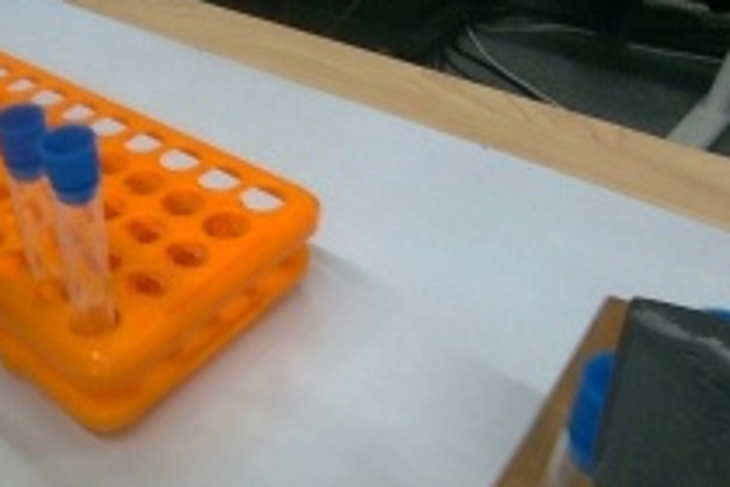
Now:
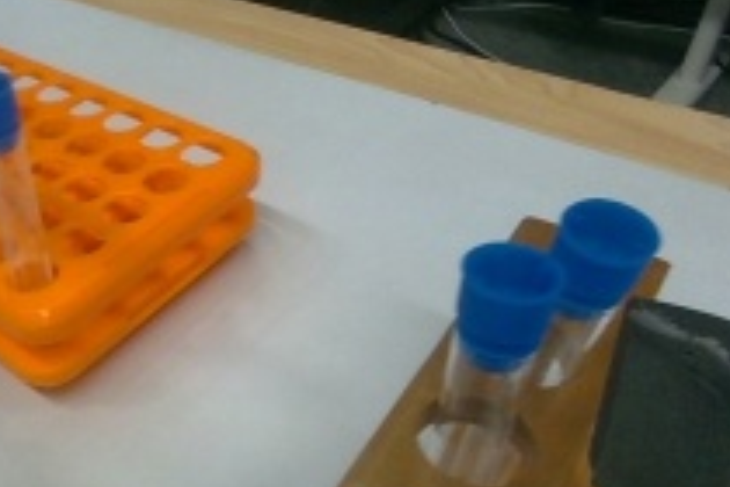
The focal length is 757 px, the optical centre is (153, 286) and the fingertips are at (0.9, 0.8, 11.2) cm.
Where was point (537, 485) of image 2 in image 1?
out of view
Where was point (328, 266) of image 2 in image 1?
[383, 314]
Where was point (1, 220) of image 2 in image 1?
[66, 262]
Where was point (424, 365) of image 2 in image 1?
[518, 451]
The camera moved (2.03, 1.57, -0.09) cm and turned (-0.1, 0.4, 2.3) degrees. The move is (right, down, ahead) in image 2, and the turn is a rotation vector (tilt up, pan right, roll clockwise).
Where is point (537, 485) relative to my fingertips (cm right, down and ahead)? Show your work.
Same point in image 1: out of view, so can't triangulate
Estimated depth ≈ 14.1 cm
Right of the camera = (x - centre x) · depth / focal length = (537 - 153) · 14.1 / 757 = 7.2 cm
Down from the camera = (y - centre y) · depth / focal length = (485 - 286) · 14.1 / 757 = 3.7 cm
From the fingertips = (right, down, depth) - fingertips = (7.2, 3.7, 14.1) - (0.9, 0.8, 11.2) = (6.3, 2.9, 2.9) cm
Between the fingers? no
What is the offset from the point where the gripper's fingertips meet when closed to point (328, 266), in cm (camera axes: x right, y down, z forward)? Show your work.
Same point in image 1: (383, 314)
Lens distortion: small
With the camera's turn undone = (383, 314) rotated by (0.1, -0.4, -2.3) degrees = (378, 303)
Parallax in x = 378 - 328 = 50 px
Pixels from centre = 378 - 153 = 225 px
Depth = (focal length · move right - pixels from centre · move ahead) / parallax = (757 · 2.03 - 225 · (-0.09)) / 50 = (1536.71 - (-20.25)) / 50 = 1556.96 / 50 = 31.1 cm
Right of the camera = (x - centre x) · depth / focal length = (328 - 153) · 31.1 / 757 = 7.2 cm
Down from the camera = (y - centre y) · depth / focal length = (266 - 286) · 31.1 / 757 = -0.8 cm
From the fingertips = (right, down, depth) - fingertips = (7.2, -0.8, 31.1) - (0.9, 0.8, 11.2) = (6.3, -1.6, 19.9) cm
Between the fingers? no
